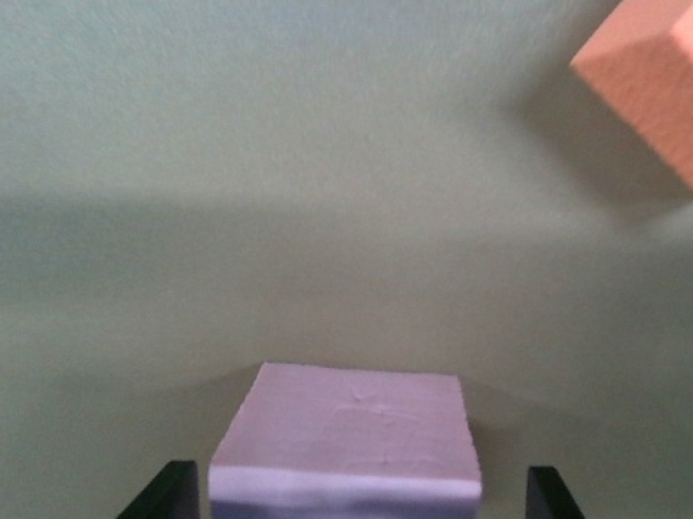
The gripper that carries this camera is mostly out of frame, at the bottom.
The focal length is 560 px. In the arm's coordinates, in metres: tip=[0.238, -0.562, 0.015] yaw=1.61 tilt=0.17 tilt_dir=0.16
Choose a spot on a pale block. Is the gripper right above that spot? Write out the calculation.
Pale block: at (347, 493)
Going straight down, the gripper lands at: (363, 494)
Gap right in the picture: about -0.001 m
Gap up in the picture: about 0.024 m
Picture right, in the arm's axes = (cos(yaw), sin(yaw)) = (cos(1.61), sin(1.61)) = (-0.039, 0.999)
Picture up, in the arm's axes = (-sin(yaw), cos(yaw)) = (-0.999, -0.039)
Move = gap right * picture right + gap up * picture up = -0.001 * (-0.039, 0.999) + 0.024 * (-0.999, -0.039) = (-0.024, -0.002) m
New position = tip + move = (0.238, -0.562) + (-0.024, -0.002) = (0.214, -0.564) m
Length of the move = sqrt((-0.024)^2 + (-0.002)^2) = 0.024 m
Lined up (within 0.02 m)? 0.024 >= 0.02, so no
